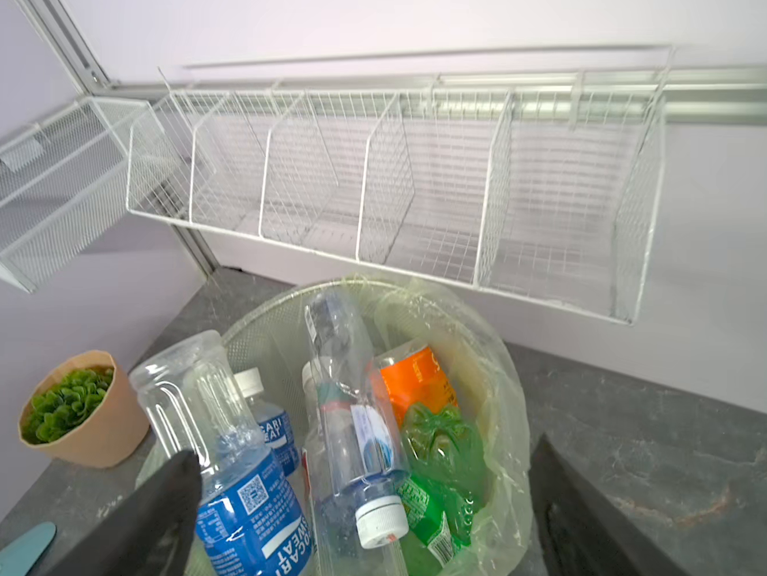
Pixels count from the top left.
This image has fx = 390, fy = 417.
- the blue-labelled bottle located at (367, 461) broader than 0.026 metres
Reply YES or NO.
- YES
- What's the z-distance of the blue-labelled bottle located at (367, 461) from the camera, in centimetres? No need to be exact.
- about 28 centimetres
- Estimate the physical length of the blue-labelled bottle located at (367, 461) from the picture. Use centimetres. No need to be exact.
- about 20 centimetres
